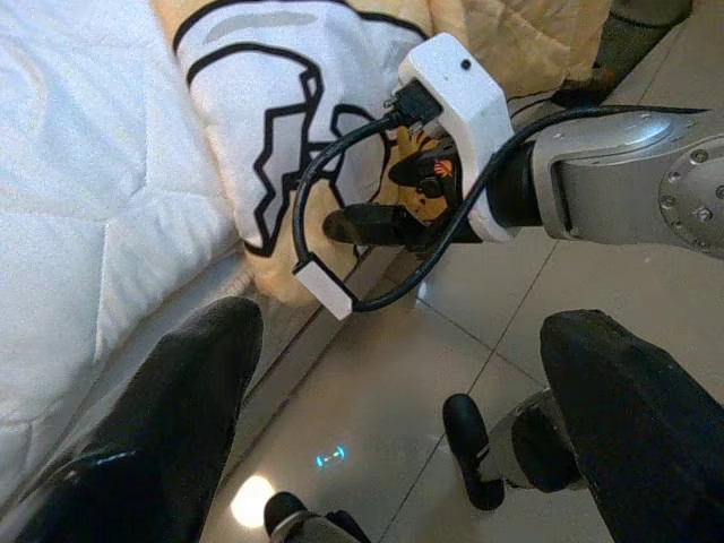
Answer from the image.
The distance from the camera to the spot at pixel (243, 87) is 25.9 centimetres.
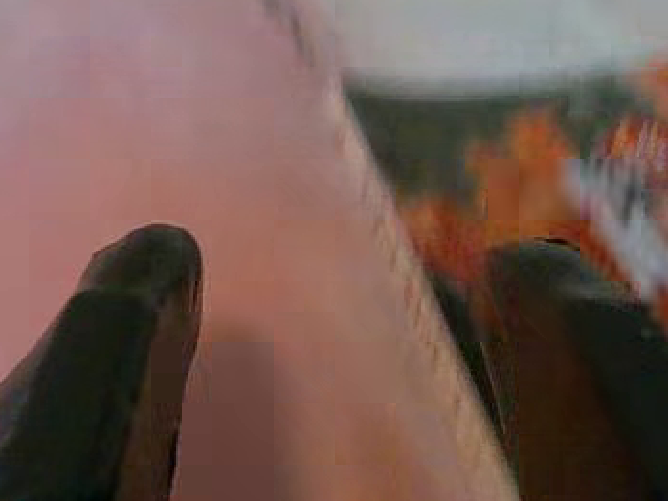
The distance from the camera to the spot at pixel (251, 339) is 13.5 centimetres.
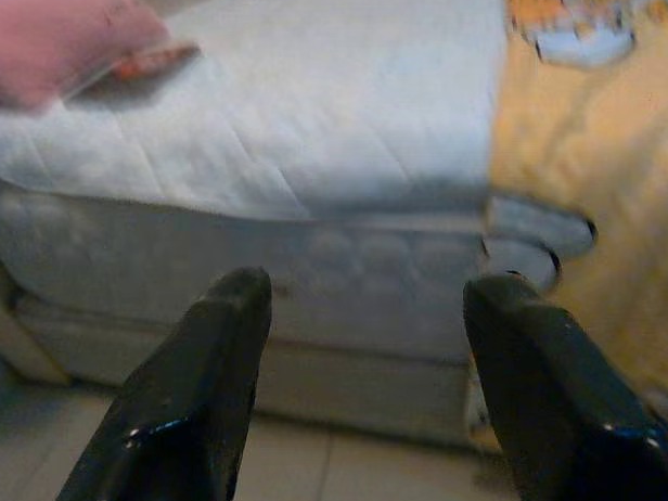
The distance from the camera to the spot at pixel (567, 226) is 43.7 centimetres.
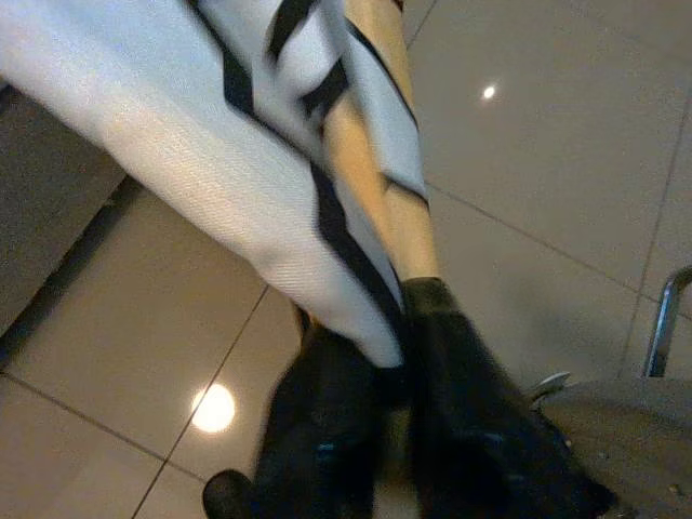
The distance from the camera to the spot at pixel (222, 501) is 55.4 centimetres.
